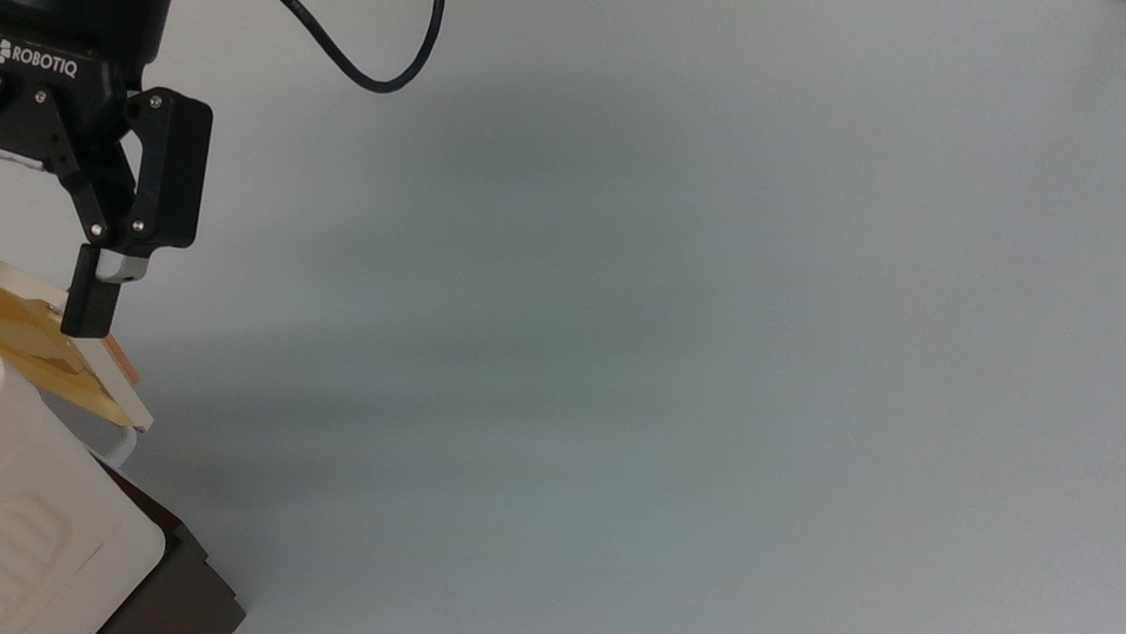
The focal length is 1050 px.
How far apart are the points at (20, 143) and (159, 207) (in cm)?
7.0
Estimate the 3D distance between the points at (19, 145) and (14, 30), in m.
0.046
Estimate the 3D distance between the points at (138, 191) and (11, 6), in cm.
8.1
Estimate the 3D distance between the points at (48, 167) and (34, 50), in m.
0.047
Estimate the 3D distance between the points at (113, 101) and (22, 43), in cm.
4.9
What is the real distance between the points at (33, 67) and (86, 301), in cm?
9.6
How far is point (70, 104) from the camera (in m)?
0.413
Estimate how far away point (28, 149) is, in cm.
42.0
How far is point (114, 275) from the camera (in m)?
0.418
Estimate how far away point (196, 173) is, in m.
0.421
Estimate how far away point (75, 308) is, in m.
0.414
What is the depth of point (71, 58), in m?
0.413
